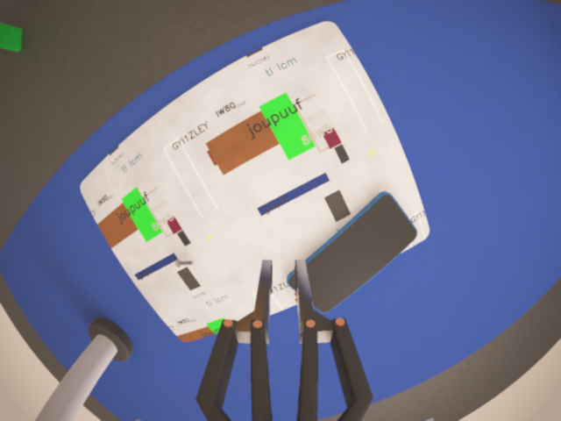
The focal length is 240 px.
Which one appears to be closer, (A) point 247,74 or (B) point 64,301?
(A) point 247,74

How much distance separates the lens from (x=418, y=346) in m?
0.301

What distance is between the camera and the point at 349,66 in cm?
20.6

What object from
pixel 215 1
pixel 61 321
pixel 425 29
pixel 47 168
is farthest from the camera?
pixel 47 168

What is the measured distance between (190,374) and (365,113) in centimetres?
45.7

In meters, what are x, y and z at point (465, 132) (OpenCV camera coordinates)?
(0.222, -0.094, 0.219)

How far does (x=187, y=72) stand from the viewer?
21.1 cm

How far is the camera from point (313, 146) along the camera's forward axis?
0.749 ft

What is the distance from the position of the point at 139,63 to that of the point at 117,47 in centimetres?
24.1

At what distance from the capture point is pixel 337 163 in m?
0.232

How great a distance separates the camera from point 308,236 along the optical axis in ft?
0.826

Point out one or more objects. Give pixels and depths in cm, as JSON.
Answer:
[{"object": "phone", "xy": [358, 252], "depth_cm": 24.7}, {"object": "bolt", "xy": [183, 263], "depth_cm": 25.6}]

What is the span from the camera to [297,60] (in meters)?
0.206

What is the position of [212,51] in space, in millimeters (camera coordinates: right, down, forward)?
(-71, -166, 205)

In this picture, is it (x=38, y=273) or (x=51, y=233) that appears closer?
(x=51, y=233)

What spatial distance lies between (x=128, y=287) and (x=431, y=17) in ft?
1.747

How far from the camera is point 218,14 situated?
0.906 m

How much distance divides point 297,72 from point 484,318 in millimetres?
490
